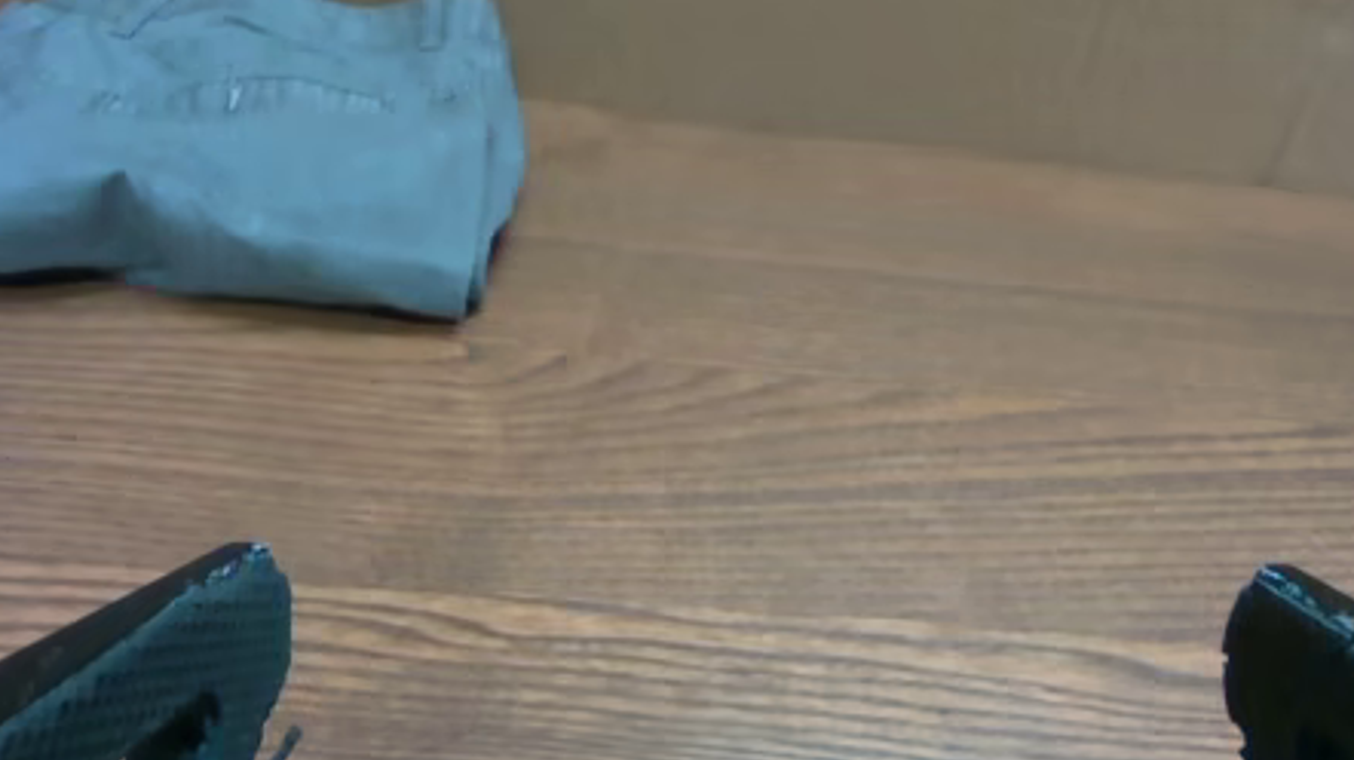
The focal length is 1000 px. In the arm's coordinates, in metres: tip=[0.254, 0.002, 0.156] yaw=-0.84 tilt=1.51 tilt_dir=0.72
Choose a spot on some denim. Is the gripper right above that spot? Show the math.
Denim: at (243, 139)
Spot straight below the gripper: below the picture
Error right in the picture ≈ -0.208 m
Error up in the picture ≈ 0.326 m
Picture right, in the arm's axes = (cos(yaw), sin(yaw)) = (cos(-0.84), sin(-0.84)) = (0.667, -0.745)
Picture up, in the arm's axes = (-sin(yaw), cos(yaw)) = (0.745, 0.667)
Move = error right × picture right + error up × picture up = -0.208 × (0.667, -0.745) + 0.326 × (0.745, 0.667) = (0.104, 0.372) m
Target = tip + move = (0.254, 0.002) + (0.104, 0.372) = (0.358, 0.374) m
Distance to move = √(0.104² + 0.372²) = 0.386 m
Lined up (within 0.02 m)? 0.386 ≥ 0.02, so no
